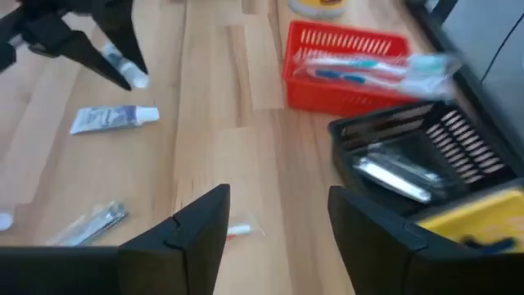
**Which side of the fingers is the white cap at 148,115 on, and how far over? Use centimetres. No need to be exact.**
Something like 14cm left.

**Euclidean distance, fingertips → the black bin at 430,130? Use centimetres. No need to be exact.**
About 29cm.

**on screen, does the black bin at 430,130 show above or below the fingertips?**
In the shot, the black bin at 430,130 is above the fingertips.

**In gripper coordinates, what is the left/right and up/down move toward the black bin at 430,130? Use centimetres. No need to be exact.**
The gripper should go 19cm right and 4cm down.

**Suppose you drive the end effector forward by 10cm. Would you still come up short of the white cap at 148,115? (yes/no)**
yes

